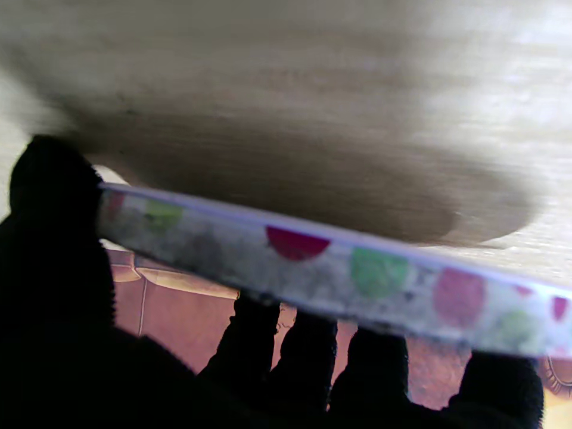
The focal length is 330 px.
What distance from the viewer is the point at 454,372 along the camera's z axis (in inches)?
21.78

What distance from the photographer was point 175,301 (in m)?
0.665

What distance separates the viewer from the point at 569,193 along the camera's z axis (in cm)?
8.2

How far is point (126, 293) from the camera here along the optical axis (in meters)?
0.692

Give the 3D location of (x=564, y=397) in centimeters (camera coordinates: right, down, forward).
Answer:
(43.4, 28.9, 53.8)

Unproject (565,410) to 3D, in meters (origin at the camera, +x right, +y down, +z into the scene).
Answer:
(0.431, 0.305, 0.532)

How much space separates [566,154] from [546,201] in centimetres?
2.9

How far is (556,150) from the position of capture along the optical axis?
0.207ft

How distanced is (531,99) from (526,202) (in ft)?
0.165

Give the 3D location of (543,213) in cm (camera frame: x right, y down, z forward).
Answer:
(7.2, 0.0, 9.7)

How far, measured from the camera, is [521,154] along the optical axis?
66mm

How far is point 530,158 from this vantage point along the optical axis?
6.7 cm

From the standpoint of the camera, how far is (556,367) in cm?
55.6

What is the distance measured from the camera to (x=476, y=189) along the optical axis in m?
0.085

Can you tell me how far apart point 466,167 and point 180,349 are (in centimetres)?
68.4
